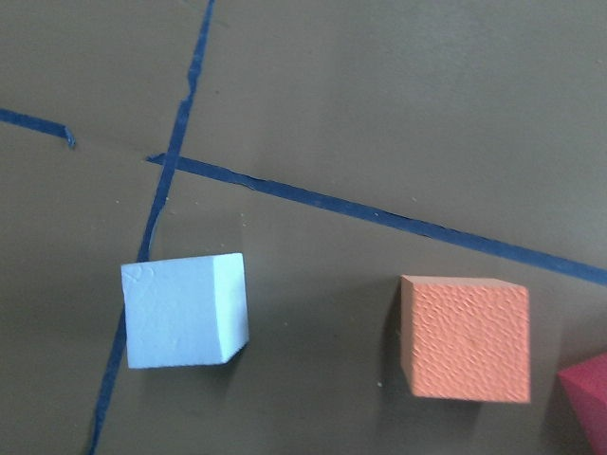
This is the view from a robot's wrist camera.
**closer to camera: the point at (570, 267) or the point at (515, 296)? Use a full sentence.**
Measured from the camera, the closer of the point at (570, 267) and the point at (515, 296) is the point at (515, 296).

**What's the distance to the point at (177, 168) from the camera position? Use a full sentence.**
Relative to the camera, the point at (177, 168) sits at a depth of 27.1 centimetres.

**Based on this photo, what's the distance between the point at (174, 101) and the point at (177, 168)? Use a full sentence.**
The distance from the point at (174, 101) to the point at (177, 168) is 4.2 centimetres.

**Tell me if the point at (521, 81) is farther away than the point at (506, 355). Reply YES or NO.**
YES

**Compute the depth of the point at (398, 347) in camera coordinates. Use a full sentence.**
The distance between the lens and the point at (398, 347) is 25.7 centimetres.

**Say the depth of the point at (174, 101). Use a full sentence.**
The estimated depth of the point at (174, 101) from the camera is 27.3 centimetres.

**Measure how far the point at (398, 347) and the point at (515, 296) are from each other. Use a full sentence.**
The 3D distance between the point at (398, 347) and the point at (515, 296) comes to 8.0 centimetres.

